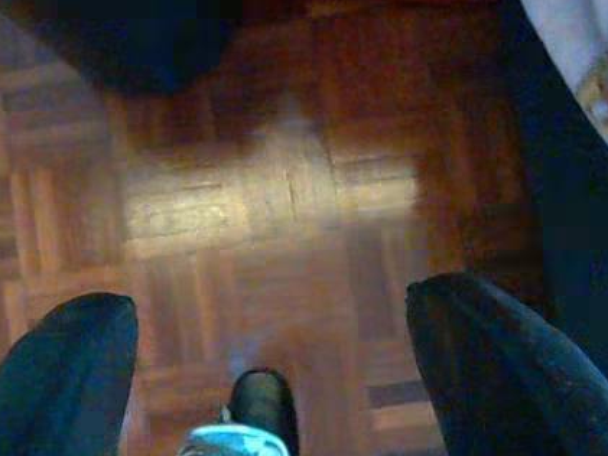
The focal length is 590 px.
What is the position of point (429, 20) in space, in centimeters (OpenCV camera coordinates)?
(14.1, -23.3, 68.3)

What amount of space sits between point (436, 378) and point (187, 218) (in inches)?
23.35

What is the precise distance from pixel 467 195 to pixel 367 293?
0.156 meters

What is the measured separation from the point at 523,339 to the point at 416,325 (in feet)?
0.103

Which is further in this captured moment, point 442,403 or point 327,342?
point 327,342

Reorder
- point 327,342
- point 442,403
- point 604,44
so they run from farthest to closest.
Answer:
1. point 327,342
2. point 604,44
3. point 442,403

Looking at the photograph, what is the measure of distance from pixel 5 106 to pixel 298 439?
0.522m

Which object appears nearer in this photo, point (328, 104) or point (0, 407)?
point (0, 407)

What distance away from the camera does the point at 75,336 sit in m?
0.074

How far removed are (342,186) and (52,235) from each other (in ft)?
1.130

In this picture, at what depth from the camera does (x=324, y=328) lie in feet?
2.127

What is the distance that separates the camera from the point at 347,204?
66.4cm

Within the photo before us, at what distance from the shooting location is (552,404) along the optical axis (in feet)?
0.213

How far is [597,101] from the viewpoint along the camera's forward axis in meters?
0.386

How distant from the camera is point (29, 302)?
0.656 metres

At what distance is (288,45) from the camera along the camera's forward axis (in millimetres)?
684

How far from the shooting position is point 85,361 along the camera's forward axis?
0.070 m

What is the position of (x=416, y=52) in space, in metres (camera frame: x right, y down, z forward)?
(0.126, -0.197, 0.680)

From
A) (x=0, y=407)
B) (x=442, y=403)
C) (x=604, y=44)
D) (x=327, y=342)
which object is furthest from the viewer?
(x=327, y=342)

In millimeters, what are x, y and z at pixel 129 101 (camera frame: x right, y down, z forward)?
(-207, -148, 682)

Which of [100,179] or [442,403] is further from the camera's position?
[100,179]

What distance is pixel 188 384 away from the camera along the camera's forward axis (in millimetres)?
644

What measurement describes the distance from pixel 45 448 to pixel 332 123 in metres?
0.636
